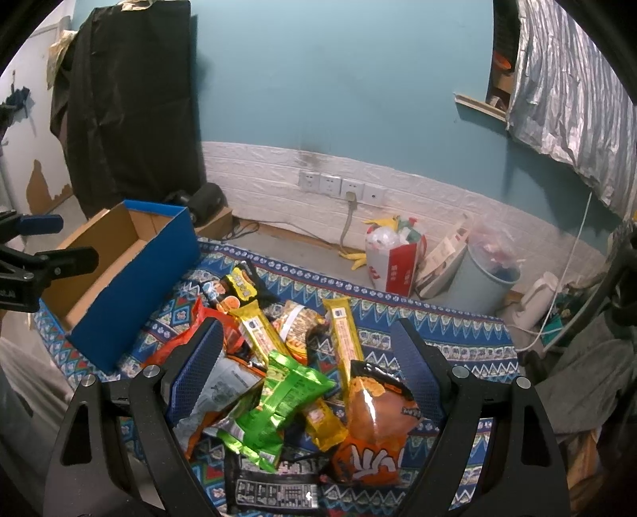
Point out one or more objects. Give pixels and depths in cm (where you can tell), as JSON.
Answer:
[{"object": "orange bag", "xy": [374, 429], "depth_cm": 17.3}, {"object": "green bag", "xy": [287, 397], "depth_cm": 21.4}, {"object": "red-and-white bag", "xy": [394, 262], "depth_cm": 73.7}, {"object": "pale bin", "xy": [485, 278], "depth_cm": 62.0}, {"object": "white kettle", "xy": [538, 301]}]

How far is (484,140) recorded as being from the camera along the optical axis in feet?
1.904

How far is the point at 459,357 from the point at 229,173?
1.081m

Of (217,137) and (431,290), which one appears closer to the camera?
(431,290)

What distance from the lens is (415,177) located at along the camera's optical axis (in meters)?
0.761

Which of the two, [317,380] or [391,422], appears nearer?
[391,422]

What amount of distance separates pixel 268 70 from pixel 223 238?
2.491 ft

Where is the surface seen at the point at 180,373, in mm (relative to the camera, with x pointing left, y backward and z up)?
(44, -69, -40)

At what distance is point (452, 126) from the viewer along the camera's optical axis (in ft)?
1.987

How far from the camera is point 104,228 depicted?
1.312 ft

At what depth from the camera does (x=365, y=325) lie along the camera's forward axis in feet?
1.218

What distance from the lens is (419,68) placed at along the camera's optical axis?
52.8 centimetres

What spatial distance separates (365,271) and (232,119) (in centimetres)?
84.2

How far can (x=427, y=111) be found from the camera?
61.1 cm

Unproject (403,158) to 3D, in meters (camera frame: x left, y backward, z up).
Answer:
(-0.321, -0.743, 0.334)

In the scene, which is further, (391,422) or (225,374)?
(225,374)

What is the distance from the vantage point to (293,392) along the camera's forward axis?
220mm

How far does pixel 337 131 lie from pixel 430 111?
12.97 inches
